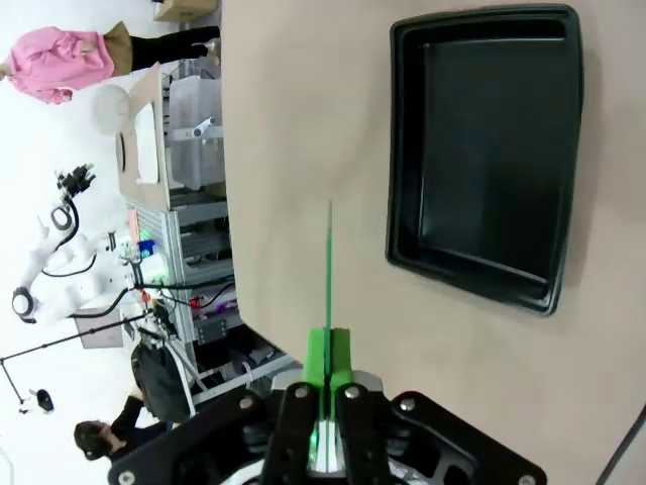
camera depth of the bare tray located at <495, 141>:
223 mm
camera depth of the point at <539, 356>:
227 mm
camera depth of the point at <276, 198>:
449 mm
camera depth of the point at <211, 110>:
1606 mm
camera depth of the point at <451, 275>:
247 mm
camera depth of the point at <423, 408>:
99 mm
